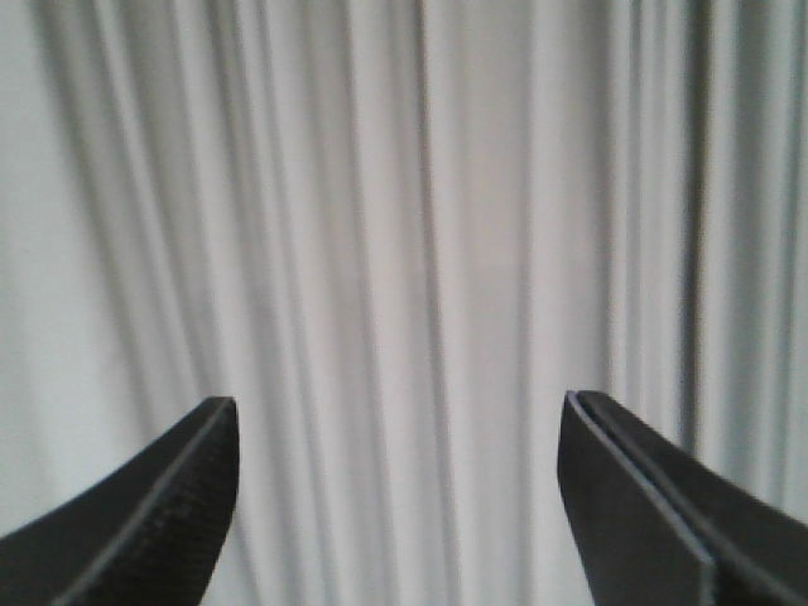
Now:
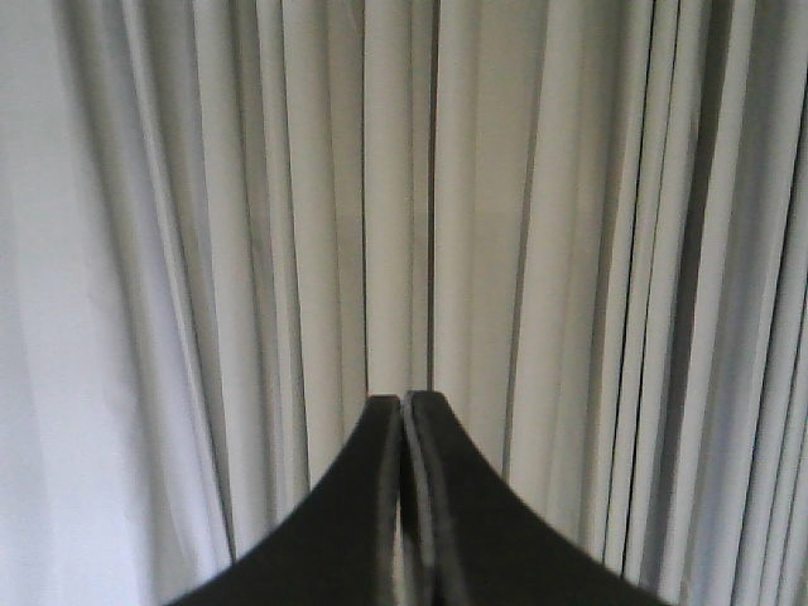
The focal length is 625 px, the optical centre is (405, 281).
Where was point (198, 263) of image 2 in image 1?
[201, 328]
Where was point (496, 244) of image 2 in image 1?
[497, 296]
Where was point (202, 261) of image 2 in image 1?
[205, 326]
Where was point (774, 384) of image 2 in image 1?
[782, 424]
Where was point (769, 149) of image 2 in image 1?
[763, 195]
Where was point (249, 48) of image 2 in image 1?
[244, 119]
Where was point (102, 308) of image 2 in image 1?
[108, 381]
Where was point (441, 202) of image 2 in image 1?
[439, 259]
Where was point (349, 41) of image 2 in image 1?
[342, 107]
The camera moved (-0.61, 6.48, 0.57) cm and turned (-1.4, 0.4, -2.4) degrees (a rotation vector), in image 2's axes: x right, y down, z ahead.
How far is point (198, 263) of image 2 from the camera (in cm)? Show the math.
In image 1: (201, 328)
Lens distortion: small
Corrected for the turn = (201, 328) rotated by (1.4, -0.4, 2.4) degrees = (195, 304)
Parallax in y = 304 - 263 = 41 px
Pixels from centre = 304 - 281 = 23 px
Depth = (focal length * move down - pixels from centre * move ahead) / parallax = (625 * 6.48 - 23 * 0.57) / 41 = (4050 - 13.11) / 41 = 4036.89 / 41 = 98.5 cm
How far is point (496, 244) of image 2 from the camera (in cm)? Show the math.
In image 1: (497, 296)
Lens distortion: small
Corrected for the turn = (497, 296) rotated by (1.4, -0.4, 2.4) degrees = (492, 284)
Parallax in y = 284 - 244 = 40 px
Pixels from centre = 284 - 281 = 3 px
Depth = (focal length * move down - pixels from centre * move ahead) / parallax = (625 * 6.48 - 3 * 0.57) / 40 = (4050 - 1.71) / 40 = 4048.29 / 40 = 101.2 cm
